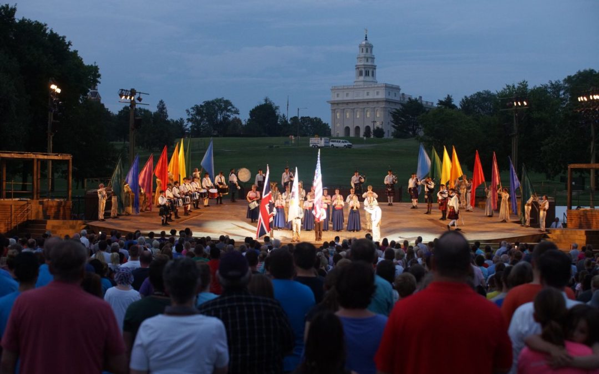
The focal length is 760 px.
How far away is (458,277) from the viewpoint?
4.28 metres

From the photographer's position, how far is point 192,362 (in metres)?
4.29

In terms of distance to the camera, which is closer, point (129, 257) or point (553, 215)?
point (129, 257)

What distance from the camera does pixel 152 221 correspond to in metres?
29.4

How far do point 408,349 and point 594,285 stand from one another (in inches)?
192

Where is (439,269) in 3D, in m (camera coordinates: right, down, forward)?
(0.79, 0.47, 4.30)

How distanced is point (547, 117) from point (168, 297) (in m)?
60.0

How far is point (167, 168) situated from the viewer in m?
33.3

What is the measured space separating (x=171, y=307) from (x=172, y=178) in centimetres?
2810

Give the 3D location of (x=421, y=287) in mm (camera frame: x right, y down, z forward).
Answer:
(1202, 992, 7527)

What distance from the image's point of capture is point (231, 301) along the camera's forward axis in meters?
4.80

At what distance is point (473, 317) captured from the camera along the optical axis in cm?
414

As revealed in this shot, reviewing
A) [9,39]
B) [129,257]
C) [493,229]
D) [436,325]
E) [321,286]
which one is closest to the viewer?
[436,325]

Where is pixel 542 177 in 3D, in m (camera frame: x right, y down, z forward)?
(23.06, -0.95, 72.25)

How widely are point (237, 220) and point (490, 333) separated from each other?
1048 inches

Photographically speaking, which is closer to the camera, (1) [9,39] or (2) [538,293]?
(2) [538,293]

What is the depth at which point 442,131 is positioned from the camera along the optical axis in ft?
238

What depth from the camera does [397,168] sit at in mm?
69688

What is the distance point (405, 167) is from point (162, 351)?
221 ft

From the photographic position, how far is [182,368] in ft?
14.1

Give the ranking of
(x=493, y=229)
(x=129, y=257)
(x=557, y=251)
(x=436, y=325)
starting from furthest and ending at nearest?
1. (x=493, y=229)
2. (x=129, y=257)
3. (x=557, y=251)
4. (x=436, y=325)

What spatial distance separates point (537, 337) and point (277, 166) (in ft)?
213

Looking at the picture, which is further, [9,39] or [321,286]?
[9,39]
